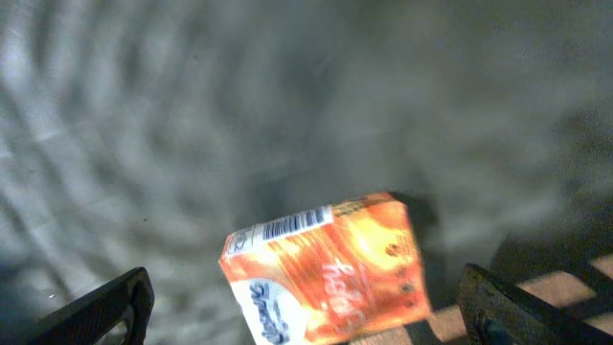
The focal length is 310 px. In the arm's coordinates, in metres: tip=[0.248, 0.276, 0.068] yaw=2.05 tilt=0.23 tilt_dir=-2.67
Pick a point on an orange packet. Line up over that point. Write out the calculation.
Orange packet: at (326, 273)
Going straight down, the gripper lands at: (304, 259)
Error right in the image ≈ 0.008 m
Error up in the image ≈ -0.005 m
Image right, in the arm's axes = (cos(yaw), sin(yaw)) = (cos(2.05), sin(2.05)) = (-0.461, 0.887)
Image up, in the arm's axes = (-sin(yaw), cos(yaw)) = (-0.887, -0.461)
Move = error right × image right + error up × image up = 0.008 × (-0.461, 0.887) + (-0.005) × (-0.887, -0.461) = (0.001, 0.009) m
Target = tip + move = (0.248, 0.276) + (0.001, 0.009) = (0.249, 0.285) m
Distance to move = √(0.001² + 0.009²) = 0.009 m
Lined up before the move (within 0.02 m)? 0.009 < 0.02, so yes
